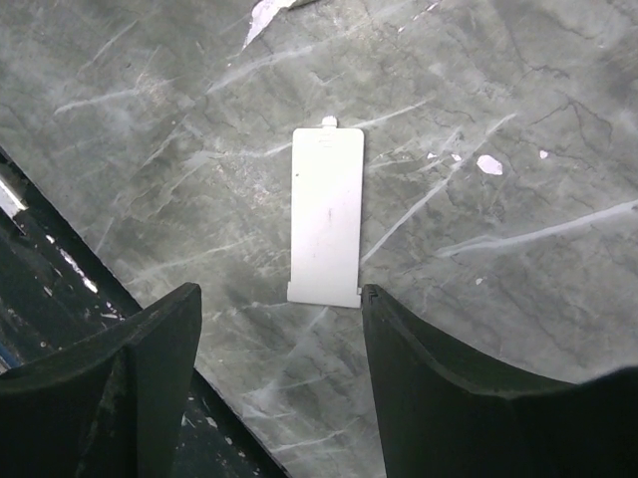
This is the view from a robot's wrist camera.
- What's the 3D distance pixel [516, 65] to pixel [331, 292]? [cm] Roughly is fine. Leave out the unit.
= 9
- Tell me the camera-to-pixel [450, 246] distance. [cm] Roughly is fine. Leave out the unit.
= 15
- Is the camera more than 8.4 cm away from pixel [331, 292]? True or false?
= true
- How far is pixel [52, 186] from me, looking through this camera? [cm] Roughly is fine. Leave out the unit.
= 17
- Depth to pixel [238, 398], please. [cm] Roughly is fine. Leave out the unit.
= 17
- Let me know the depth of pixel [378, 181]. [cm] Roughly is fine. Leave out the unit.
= 15
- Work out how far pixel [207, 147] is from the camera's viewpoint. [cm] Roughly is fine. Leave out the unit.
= 15
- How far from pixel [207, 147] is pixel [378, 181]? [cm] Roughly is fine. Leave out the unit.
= 6
